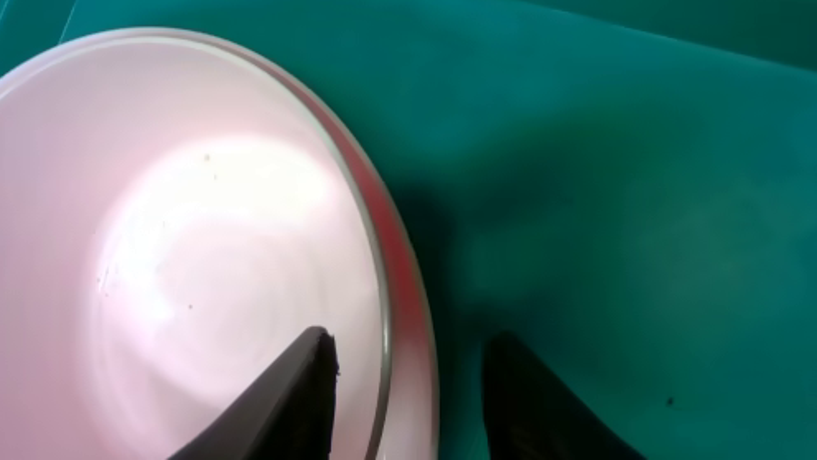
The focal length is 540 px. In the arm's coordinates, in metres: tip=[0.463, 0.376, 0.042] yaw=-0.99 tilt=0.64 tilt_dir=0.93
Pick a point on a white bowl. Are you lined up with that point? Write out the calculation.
White bowl: at (183, 262)
Where the gripper would land if lowered vertically: (424, 343)
Offset right in the image ≈ -0.073 m
Offset up in the image ≈ 0.016 m
Image right, in the arm's axes = (cos(yaw), sin(yaw)) = (cos(-0.99), sin(-0.99)) = (0.549, -0.836)
Image up, in the arm's axes = (-sin(yaw), cos(yaw)) = (0.836, 0.549)
Move = offset right × image right + offset up × image up = -0.073 × (0.549, -0.836) + 0.016 × (0.836, 0.549) = (-0.027, 0.070) m
Target = tip + move = (0.463, 0.376) + (-0.027, 0.070) = (0.436, 0.446) m
Distance to move = √((-0.027)² + 0.070²) = 0.075 m
Lined up (within 0.02 m)? 0.075 ≥ 0.02, so no
